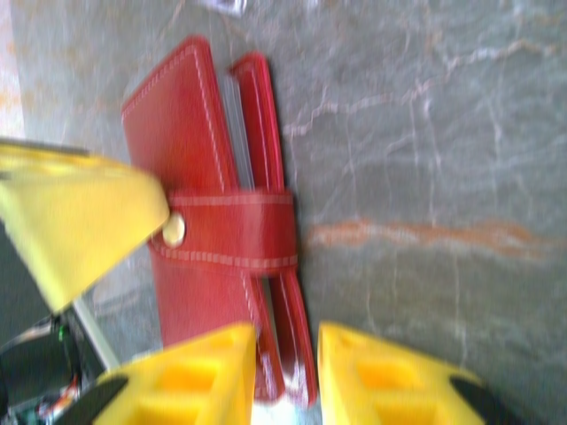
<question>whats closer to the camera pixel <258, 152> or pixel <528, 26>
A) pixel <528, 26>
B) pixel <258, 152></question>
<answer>A)</answer>
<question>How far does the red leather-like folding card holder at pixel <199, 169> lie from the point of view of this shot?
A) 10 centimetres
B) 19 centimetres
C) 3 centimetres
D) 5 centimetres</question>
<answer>A)</answer>
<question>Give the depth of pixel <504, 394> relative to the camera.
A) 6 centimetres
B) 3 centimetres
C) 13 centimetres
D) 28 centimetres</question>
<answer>A)</answer>
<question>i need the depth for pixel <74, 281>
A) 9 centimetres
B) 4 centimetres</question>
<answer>A)</answer>
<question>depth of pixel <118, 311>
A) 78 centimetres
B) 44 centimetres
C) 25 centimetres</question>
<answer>C)</answer>
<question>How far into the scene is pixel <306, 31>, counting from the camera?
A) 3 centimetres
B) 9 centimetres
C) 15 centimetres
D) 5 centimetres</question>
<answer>B)</answer>
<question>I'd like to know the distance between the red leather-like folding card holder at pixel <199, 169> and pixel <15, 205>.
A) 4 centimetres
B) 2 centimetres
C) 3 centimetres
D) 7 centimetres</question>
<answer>A)</answer>
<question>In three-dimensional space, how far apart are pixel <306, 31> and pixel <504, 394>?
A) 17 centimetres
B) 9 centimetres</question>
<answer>B)</answer>
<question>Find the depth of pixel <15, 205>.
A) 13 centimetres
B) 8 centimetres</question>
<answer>B)</answer>
